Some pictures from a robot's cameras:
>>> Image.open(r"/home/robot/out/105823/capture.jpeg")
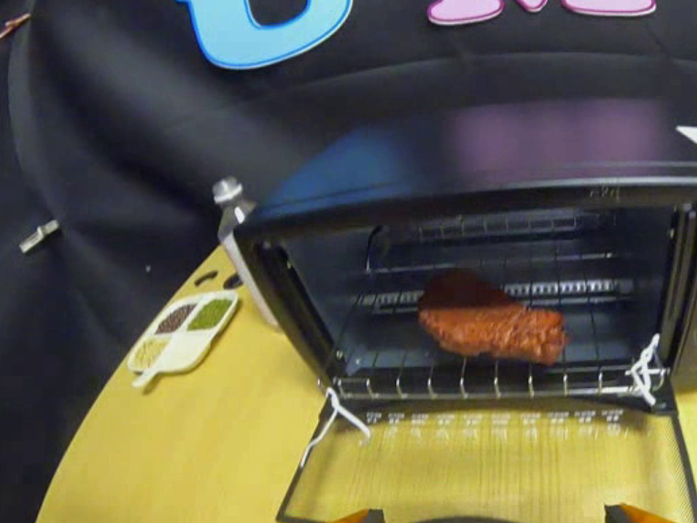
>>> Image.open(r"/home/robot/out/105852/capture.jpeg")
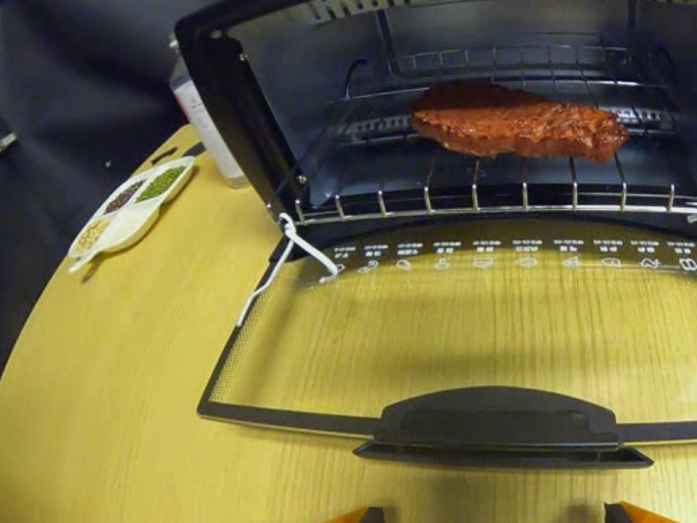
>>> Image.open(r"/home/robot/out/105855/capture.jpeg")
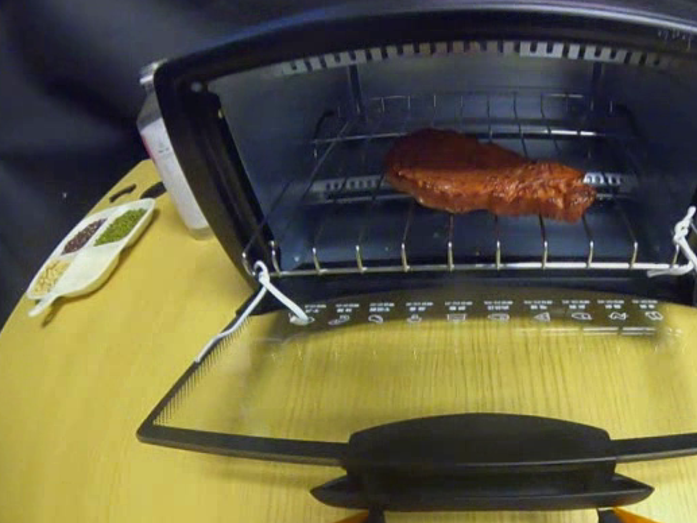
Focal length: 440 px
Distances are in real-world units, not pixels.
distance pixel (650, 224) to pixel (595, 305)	0.072 meters
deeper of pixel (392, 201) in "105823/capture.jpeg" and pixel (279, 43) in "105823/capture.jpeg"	pixel (279, 43) in "105823/capture.jpeg"
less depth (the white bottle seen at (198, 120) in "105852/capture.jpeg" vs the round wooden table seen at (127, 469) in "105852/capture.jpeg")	the round wooden table
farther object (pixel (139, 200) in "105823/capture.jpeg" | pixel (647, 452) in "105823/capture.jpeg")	pixel (139, 200) in "105823/capture.jpeg"
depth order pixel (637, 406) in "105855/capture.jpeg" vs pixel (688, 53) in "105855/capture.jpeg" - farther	pixel (637, 406) in "105855/capture.jpeg"
